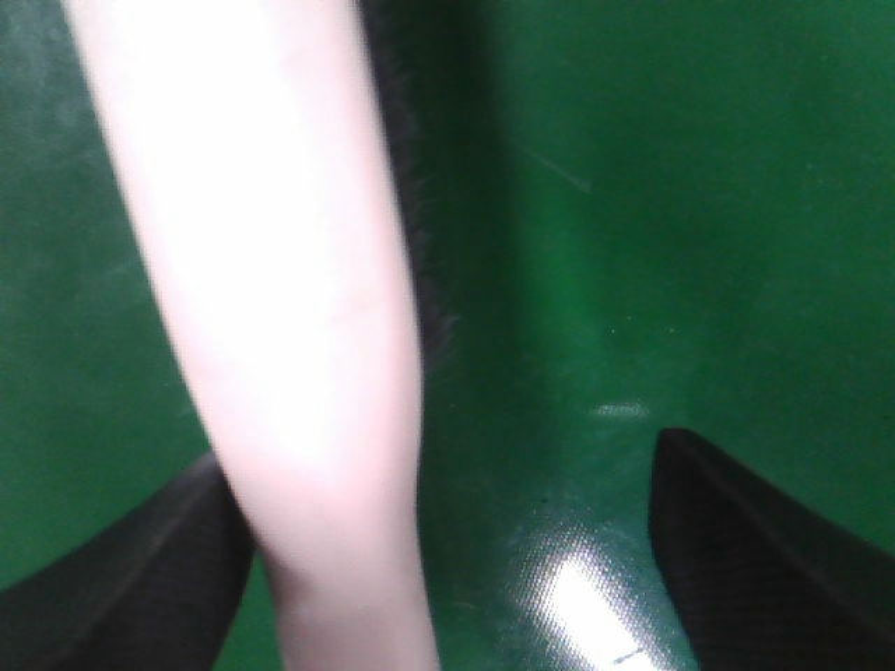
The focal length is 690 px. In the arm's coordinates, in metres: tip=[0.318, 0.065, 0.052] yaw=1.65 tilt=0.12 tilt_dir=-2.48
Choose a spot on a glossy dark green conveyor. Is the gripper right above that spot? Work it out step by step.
Glossy dark green conveyor: at (657, 178)
Where the gripper would land: (460, 386)
Error right in the picture ≈ 0.041 m
Error up in the picture ≈ 0.050 m
Picture right, in the arm's axes = (cos(yaw), sin(yaw)) = (cos(1.65), sin(1.65)) = (-0.079, 0.997)
Picture up, in the arm's axes = (-sin(yaw), cos(yaw)) = (-0.997, -0.079)
Move = error right × picture right + error up × picture up = 0.041 × (-0.079, 0.997) + 0.050 × (-0.997, -0.079) = (-0.053, 0.037) m
New position = tip + move = (0.318, 0.065) + (-0.053, 0.037) = (0.265, 0.102) m
Length of the move = √((-0.053)² + 0.037²) = 0.065 m
Lined up (within 0.02 m)? 0.065 ≥ 0.02, so no
